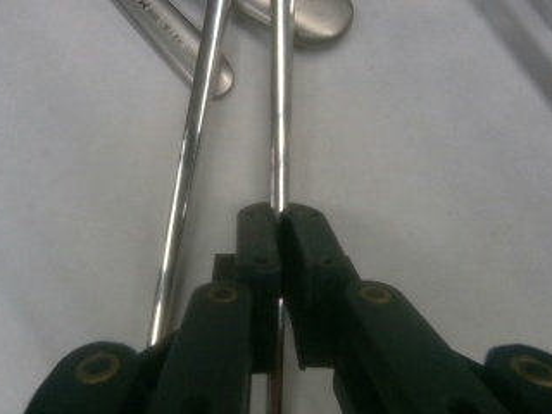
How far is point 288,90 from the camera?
0.113 meters

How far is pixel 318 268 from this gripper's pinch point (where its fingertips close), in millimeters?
44

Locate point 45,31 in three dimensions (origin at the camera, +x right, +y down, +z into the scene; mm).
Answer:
(-74, -57, 114)

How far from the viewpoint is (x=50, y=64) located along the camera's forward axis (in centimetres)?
11.4

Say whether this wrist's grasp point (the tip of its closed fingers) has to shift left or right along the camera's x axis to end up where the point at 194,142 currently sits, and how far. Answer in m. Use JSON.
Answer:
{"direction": "left", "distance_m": 0.024}

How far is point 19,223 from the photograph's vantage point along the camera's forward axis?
0.112 m

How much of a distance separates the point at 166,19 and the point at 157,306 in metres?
0.088

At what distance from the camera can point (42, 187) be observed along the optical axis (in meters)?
0.113

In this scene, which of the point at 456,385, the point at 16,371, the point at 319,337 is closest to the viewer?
the point at 456,385

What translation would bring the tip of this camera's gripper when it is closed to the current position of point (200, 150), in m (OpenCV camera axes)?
(-0.022, -0.024, 0.001)

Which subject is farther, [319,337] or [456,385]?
[319,337]

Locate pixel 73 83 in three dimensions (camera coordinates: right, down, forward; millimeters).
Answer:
(-65, -39, 114)

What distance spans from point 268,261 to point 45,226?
8.2 cm

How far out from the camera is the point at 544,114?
11.4 cm

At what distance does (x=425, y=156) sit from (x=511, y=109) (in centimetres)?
2.8

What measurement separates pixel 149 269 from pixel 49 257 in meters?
0.033

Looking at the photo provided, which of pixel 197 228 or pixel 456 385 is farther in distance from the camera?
pixel 197 228

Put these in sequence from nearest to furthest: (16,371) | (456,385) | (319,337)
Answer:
(456,385) < (319,337) < (16,371)

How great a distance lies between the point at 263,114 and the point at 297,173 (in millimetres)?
21

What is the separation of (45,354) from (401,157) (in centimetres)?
12.4

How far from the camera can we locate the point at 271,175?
0.112 meters

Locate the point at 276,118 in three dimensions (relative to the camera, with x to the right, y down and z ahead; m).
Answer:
(0.000, -0.027, 0.113)

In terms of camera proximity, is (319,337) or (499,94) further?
(499,94)

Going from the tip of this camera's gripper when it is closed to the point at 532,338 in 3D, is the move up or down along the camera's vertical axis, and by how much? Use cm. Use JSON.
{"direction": "down", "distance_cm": 3.1}

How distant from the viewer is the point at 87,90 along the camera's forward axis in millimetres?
114

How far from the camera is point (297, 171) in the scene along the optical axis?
0.113 metres

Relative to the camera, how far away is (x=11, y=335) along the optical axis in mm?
111
